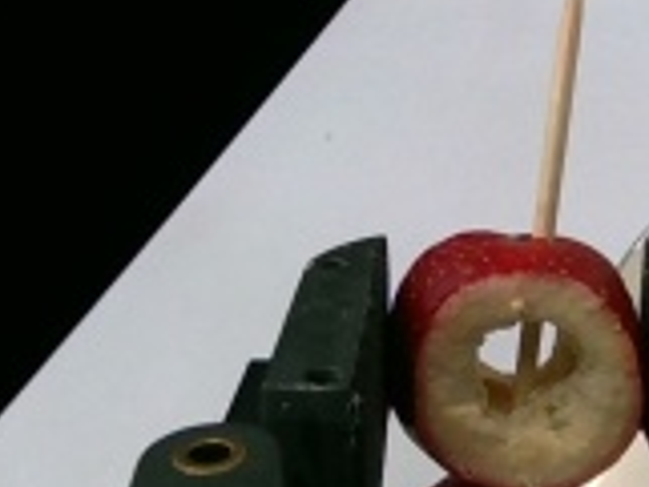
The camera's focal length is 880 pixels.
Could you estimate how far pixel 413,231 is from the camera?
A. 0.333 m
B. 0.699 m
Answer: A.
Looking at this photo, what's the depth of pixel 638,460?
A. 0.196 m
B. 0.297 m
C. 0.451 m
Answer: A.
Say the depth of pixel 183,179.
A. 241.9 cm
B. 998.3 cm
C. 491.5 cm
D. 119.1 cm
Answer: D.
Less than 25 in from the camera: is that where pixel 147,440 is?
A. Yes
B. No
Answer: A.
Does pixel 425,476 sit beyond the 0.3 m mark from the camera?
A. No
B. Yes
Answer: A.
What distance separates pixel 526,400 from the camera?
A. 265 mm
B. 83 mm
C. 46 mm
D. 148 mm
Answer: B.
